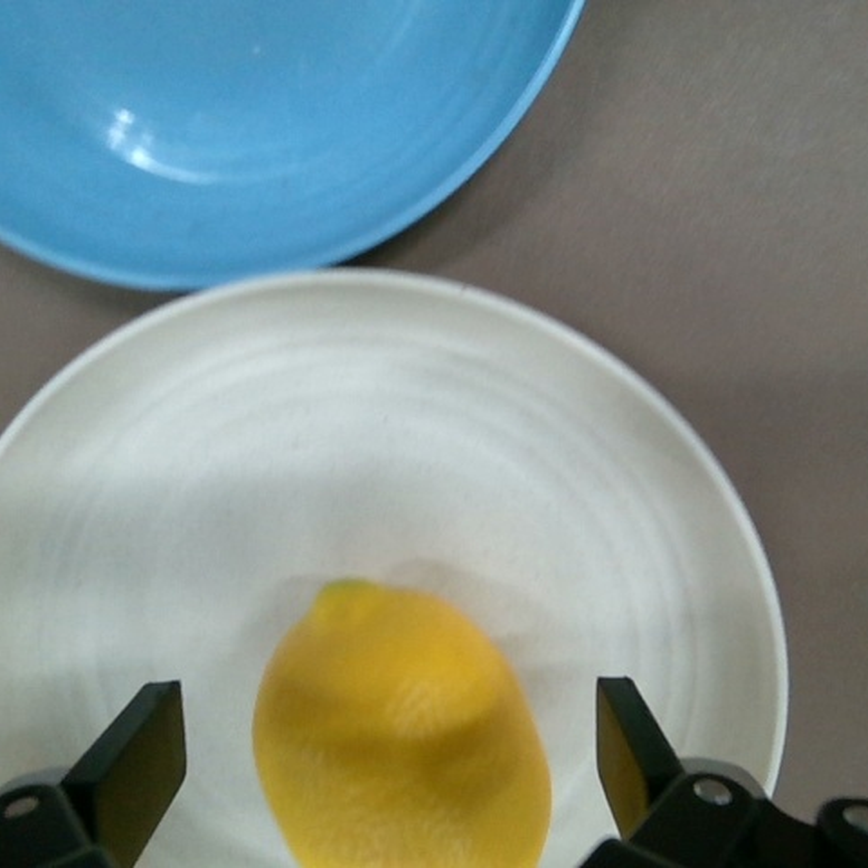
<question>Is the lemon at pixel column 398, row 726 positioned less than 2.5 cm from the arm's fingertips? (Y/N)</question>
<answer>Y</answer>
